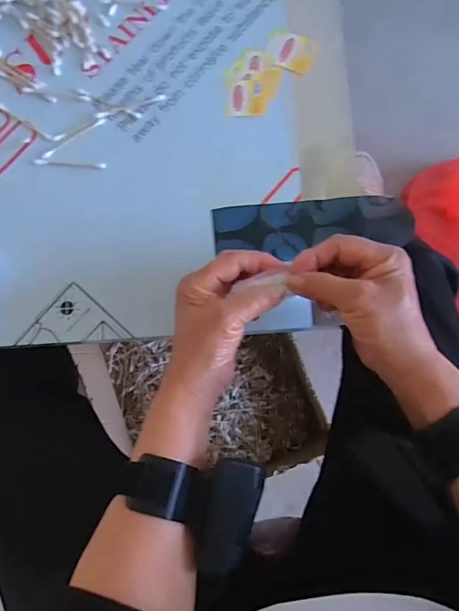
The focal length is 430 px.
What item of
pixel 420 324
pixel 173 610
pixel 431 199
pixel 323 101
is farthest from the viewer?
pixel 431 199

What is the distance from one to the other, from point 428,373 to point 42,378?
0.520 metres

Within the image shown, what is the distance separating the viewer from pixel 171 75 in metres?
0.455

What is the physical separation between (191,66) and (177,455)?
15.24 inches

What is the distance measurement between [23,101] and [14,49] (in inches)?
2.41

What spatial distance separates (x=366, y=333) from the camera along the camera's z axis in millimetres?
306

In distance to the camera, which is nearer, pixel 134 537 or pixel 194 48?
pixel 134 537

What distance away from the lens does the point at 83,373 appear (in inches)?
29.53

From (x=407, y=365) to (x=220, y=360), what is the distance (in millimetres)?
130

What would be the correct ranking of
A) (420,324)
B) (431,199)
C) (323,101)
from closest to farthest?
1. (420,324)
2. (323,101)
3. (431,199)

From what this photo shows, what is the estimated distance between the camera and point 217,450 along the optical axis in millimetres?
740

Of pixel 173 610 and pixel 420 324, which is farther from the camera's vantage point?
pixel 420 324

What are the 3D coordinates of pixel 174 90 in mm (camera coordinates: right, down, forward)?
(-57, -224, 452)

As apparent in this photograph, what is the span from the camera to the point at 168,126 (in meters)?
0.450

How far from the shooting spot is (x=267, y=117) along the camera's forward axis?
446mm

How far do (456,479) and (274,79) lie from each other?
398 millimetres

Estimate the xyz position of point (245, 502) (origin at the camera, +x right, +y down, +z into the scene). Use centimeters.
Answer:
(1.0, 13.1, 28.8)

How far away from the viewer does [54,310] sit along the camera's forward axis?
1.398ft

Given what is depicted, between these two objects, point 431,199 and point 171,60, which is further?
point 431,199

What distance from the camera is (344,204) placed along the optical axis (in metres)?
0.425

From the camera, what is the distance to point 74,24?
1.505 feet

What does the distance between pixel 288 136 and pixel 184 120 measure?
0.110 meters

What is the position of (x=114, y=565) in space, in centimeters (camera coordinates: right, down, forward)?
(-7.0, 15.9, 26.5)
